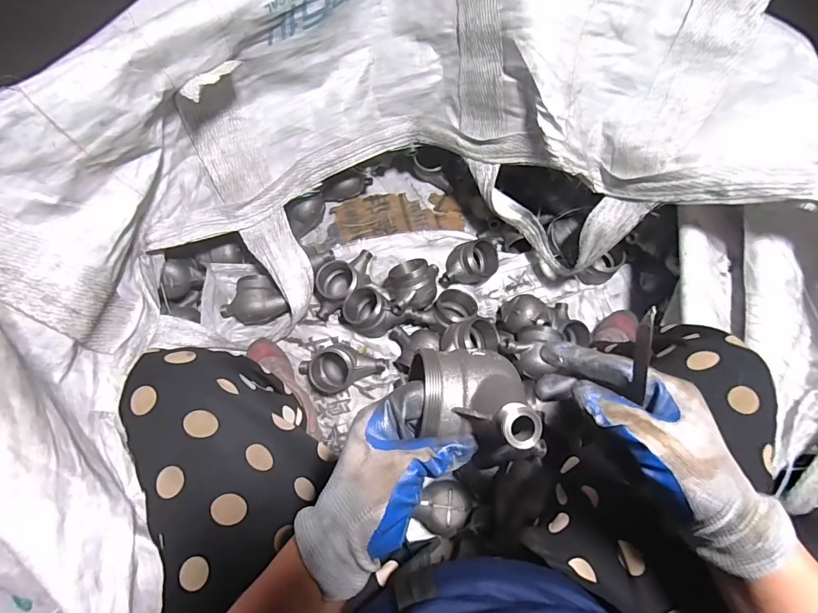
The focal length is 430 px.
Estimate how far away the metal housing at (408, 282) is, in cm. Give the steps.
Endpoints: (384, 285), (436, 285)
Real span ~ 10.3 cm
Span in pixels = 436 - 384 = 52 px
Depth = focal length * real span / span in pixels = 430 * 10.3 / 52 = 85.2 cm
